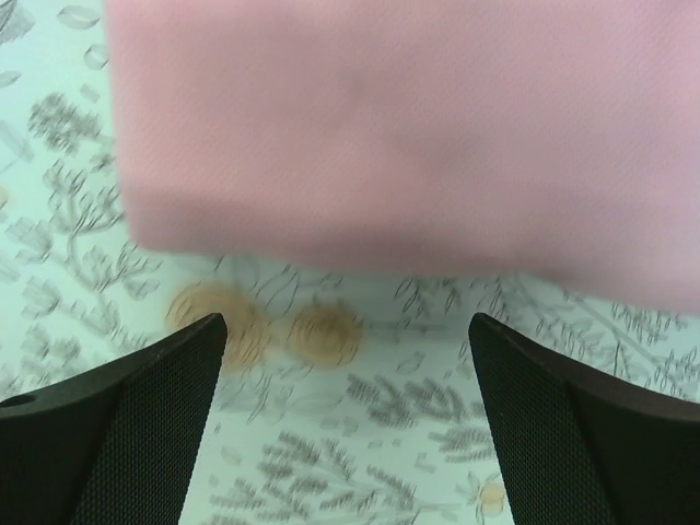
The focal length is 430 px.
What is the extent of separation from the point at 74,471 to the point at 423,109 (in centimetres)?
12.4

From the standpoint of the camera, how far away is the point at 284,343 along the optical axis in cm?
16.4

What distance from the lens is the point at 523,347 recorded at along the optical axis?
109 millimetres

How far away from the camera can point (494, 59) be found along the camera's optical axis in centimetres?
12.7

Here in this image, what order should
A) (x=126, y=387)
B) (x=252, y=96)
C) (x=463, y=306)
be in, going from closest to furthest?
1. (x=126, y=387)
2. (x=252, y=96)
3. (x=463, y=306)

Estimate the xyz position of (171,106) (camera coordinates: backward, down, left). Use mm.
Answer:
(-136, -51, 57)

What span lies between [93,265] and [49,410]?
104 mm

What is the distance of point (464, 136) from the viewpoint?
0.135m

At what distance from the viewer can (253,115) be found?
0.135 m

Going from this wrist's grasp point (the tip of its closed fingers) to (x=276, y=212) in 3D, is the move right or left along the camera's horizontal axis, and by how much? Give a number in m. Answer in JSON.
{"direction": "left", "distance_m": 0.023}

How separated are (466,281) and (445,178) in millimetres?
38

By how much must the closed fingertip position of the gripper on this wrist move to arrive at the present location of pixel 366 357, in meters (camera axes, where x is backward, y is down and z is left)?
(-0.015, 0.015, -0.008)

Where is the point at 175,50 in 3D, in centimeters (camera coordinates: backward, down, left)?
(-13.0, -6.6, 5.4)

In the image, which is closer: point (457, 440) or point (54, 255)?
point (54, 255)

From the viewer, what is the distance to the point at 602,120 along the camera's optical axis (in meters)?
0.131

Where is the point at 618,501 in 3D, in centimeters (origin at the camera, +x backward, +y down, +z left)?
(-6.8, 3.7, -4.3)

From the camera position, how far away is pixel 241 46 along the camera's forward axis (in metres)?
0.129

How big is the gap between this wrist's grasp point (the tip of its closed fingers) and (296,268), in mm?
26

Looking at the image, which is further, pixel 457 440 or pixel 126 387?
pixel 457 440

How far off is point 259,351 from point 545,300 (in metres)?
0.108

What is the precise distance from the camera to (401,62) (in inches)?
5.05

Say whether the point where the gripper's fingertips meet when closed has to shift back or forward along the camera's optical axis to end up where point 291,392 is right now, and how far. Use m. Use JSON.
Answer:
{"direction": "forward", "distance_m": 0.023}

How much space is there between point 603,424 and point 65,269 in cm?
17.3

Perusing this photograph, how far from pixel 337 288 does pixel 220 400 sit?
0.231ft

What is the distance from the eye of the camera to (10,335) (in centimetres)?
16.9

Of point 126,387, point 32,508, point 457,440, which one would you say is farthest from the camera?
point 457,440

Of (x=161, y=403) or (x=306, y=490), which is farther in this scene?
(x=306, y=490)
